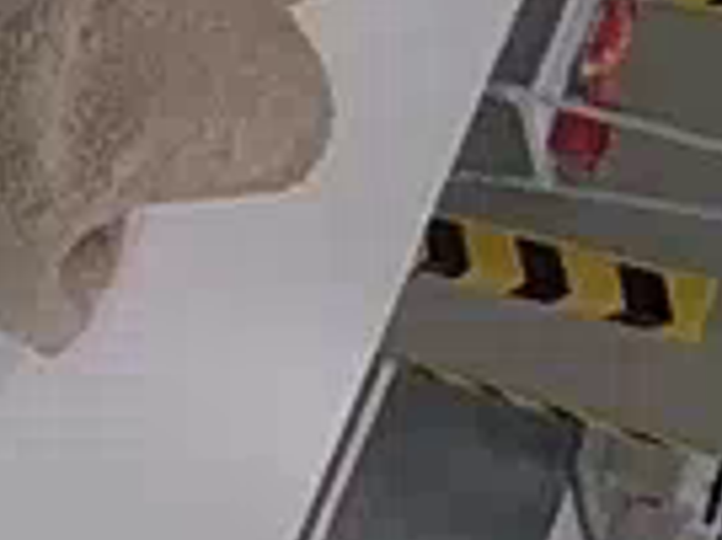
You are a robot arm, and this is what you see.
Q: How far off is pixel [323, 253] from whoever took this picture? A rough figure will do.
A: 0.45 meters.
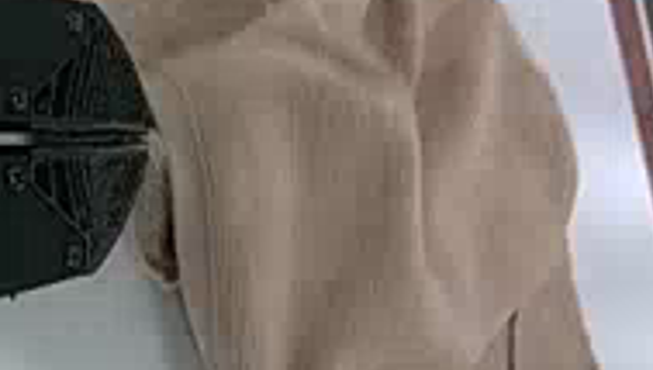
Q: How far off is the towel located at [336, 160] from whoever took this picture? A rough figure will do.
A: 0.29 meters.
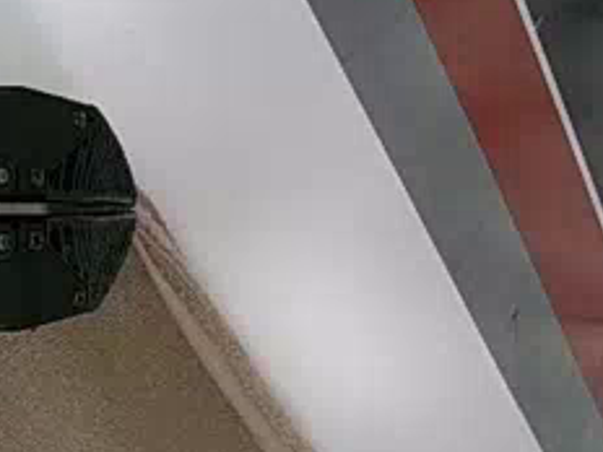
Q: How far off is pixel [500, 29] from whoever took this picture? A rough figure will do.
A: 2.41 meters.
